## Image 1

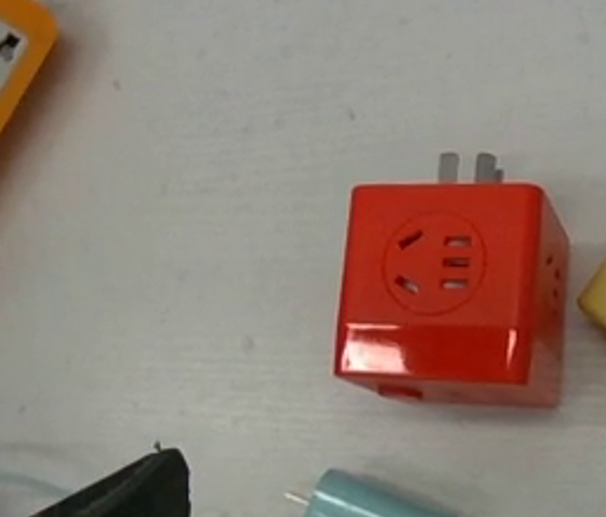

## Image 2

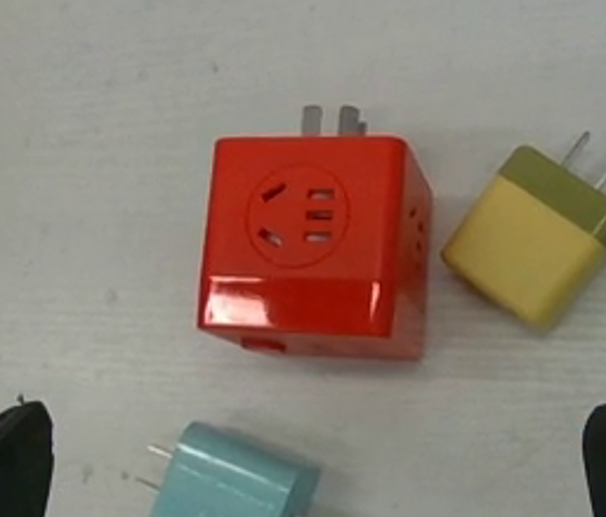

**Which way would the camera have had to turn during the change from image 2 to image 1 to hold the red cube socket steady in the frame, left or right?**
right

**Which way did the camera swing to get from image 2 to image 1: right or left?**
left

